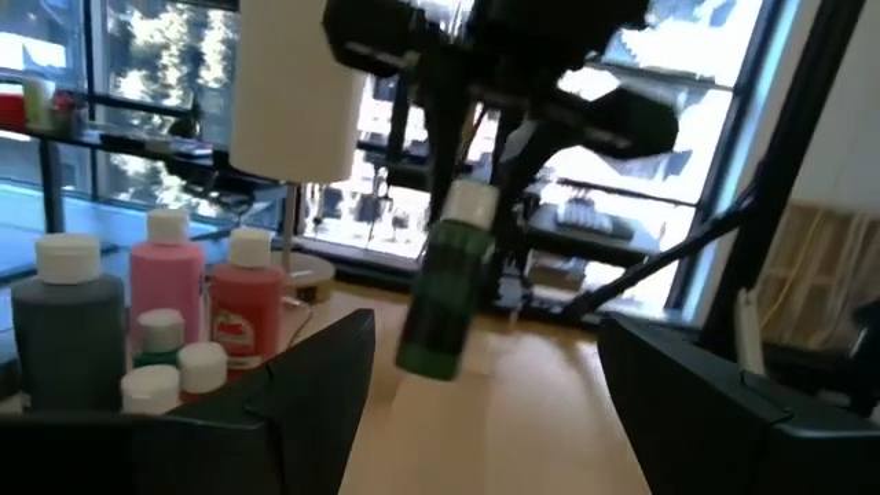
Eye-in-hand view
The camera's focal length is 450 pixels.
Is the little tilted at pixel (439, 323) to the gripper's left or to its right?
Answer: left
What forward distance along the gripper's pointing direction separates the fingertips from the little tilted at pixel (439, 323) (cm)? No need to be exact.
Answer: 7 cm
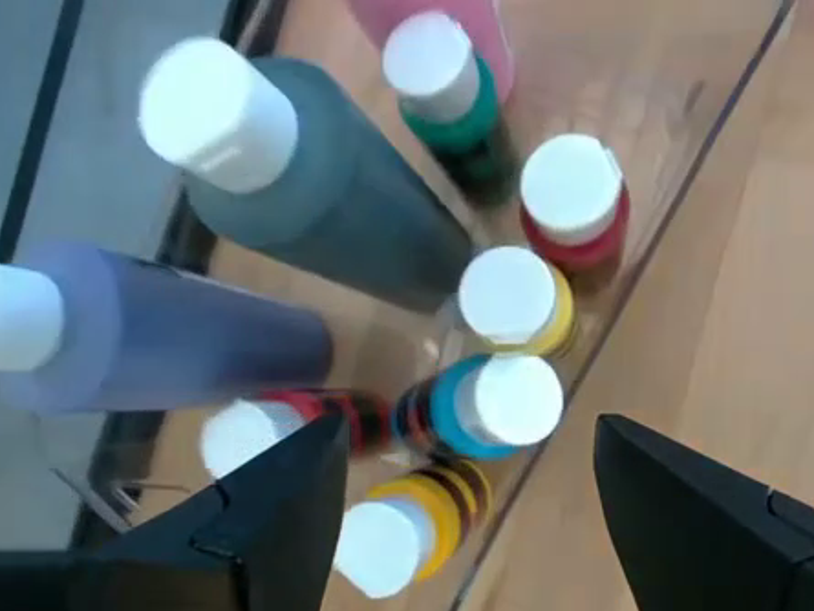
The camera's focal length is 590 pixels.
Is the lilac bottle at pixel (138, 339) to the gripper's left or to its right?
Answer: left
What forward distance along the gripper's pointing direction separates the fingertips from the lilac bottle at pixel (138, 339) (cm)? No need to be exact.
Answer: 6 cm
